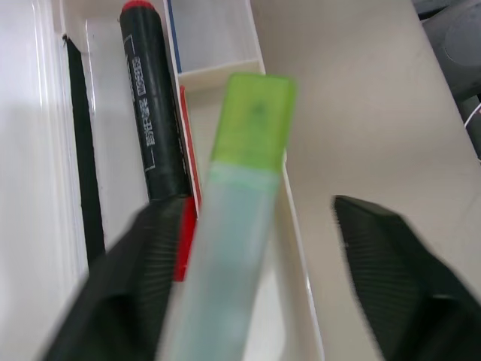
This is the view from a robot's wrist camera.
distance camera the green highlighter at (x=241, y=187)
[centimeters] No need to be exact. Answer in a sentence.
The camera sees the green highlighter at (x=241, y=187) at a depth of 10cm.
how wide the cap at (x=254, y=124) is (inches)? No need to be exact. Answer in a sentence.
A gripper closing on the cap at (x=254, y=124) needs an opening of about 1in.
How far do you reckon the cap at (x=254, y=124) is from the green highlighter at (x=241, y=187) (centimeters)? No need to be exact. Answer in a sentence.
The 3D distance between the cap at (x=254, y=124) and the green highlighter at (x=241, y=187) comes to 2cm.
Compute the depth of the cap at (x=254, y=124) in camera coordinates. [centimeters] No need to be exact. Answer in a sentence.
The cap at (x=254, y=124) sits 10cm from the camera.
